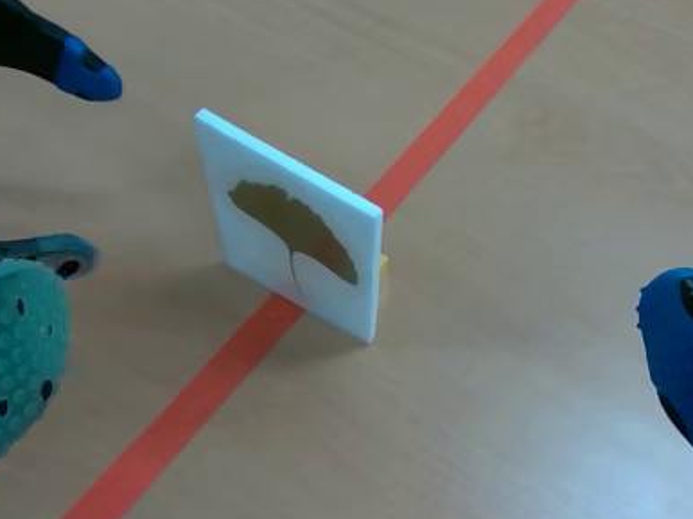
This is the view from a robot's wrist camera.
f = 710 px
How far into the scene is the spot at pixel column 286, row 63, counting from the camera? [cm] Answer: 46.4
With the spot at pixel column 210, row 149 as zero, what's the depth of the spot at pixel column 94, row 15? [cm] Answer: 20.7
Checking: how far is the spot at pixel column 97, row 264 from my camera right now? [cm] Answer: 38.1
Give the depth of the spot at pixel column 228, row 155 relative to the camera. [cm] Answer: 28.8
does the camera sit more than 90 cm from the spot at pixel column 474, row 139
Return a boolean. Answer: false
camera to the spot at pixel column 577, row 437 distance pls
[cm] Answer: 31.2
